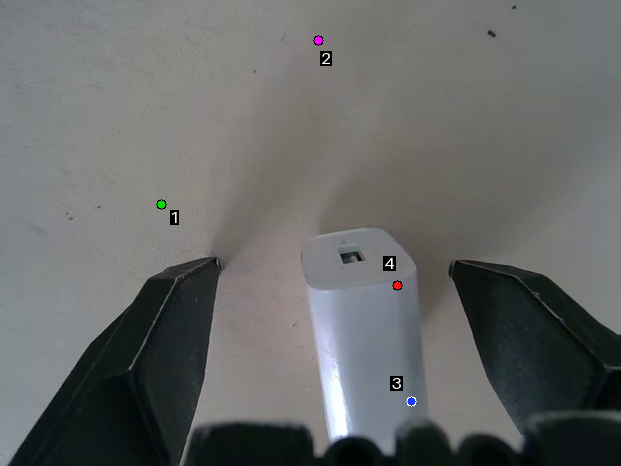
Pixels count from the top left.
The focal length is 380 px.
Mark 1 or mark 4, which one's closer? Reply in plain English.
For mark 4 versus mark 1, closer to the camera is mark 4.
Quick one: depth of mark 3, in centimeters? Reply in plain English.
The depth at mark 3 is 8.4 cm.
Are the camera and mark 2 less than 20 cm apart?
yes
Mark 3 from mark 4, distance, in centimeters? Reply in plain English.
The distance of mark 3 from mark 4 is about 2.7 cm.
